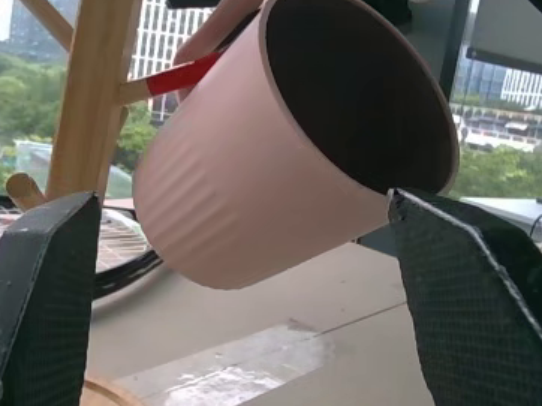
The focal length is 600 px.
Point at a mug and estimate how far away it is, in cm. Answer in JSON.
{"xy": [243, 135], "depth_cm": 17.0}
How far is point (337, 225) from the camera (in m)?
0.17
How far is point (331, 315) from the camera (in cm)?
49.0
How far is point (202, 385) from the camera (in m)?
0.35
